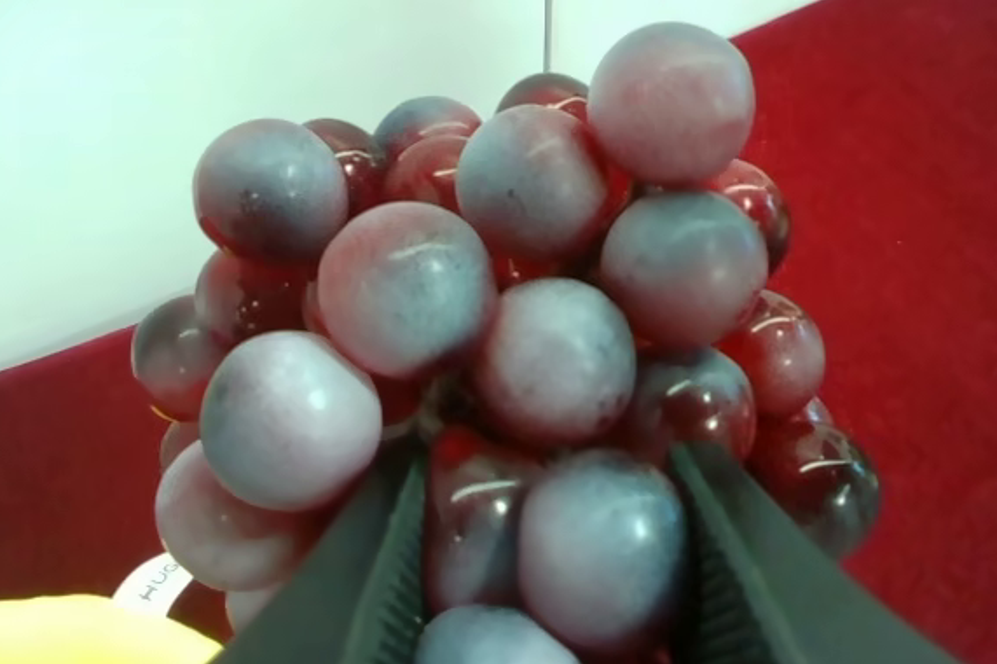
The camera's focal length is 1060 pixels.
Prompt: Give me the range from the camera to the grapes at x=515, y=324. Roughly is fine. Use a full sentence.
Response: The distance from the camera to the grapes at x=515, y=324 is 4 in.

